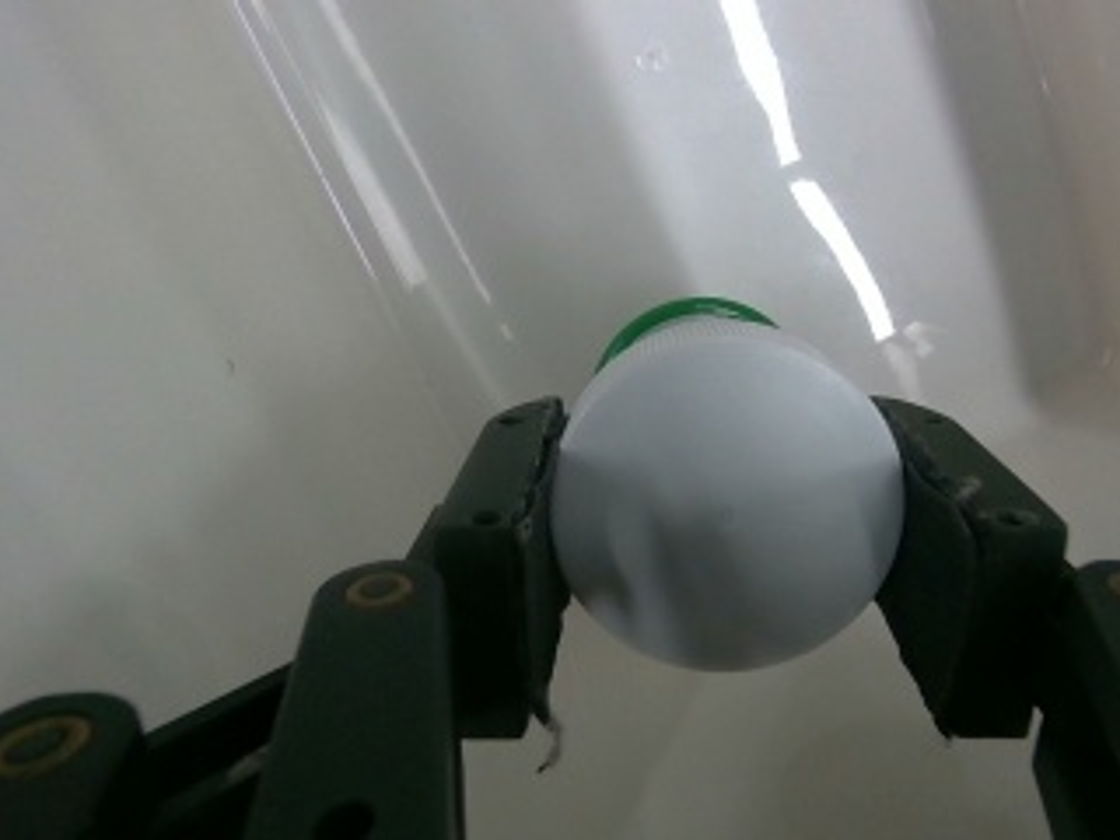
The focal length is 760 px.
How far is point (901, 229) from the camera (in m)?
0.17
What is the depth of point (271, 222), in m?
0.16
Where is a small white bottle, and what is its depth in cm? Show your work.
Pixel: (726, 519)
Opposite edges: (556, 466), (901, 527)
Size in the image = √((901 - 556)² + (527 - 466)²) = 350 px
Physical size ≈ 4.0 cm
Distance from the camera = focal length · physical size / size in the image = 760 · 4.0 / 350 = 8.7 cm
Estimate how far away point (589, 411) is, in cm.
8.7
